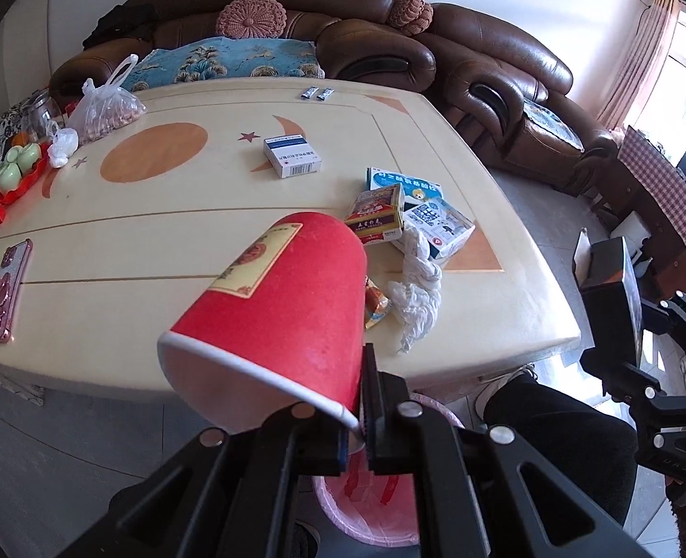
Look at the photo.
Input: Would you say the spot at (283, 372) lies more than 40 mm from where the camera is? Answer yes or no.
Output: yes
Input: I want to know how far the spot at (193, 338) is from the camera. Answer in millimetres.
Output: About 62 mm from the camera.
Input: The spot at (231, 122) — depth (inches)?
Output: About 18.4 in from the camera.
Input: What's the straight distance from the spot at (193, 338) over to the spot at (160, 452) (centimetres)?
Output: ~72.2 cm
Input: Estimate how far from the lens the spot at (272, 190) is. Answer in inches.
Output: The camera is 14.5 in from the spot at (272, 190).
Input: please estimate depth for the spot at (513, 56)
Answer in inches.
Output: It's 52.0 in away.
